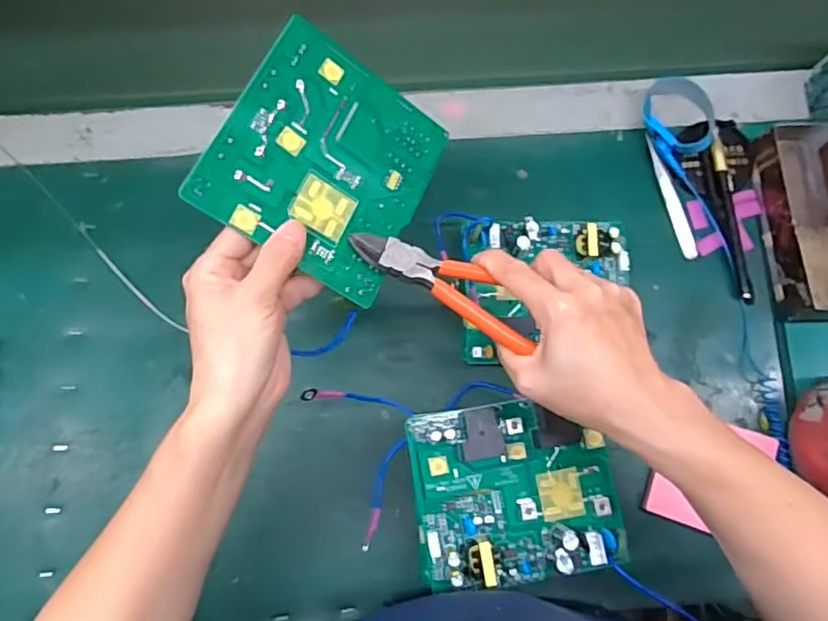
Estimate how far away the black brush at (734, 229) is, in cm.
50.6
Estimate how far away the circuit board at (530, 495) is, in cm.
38.5
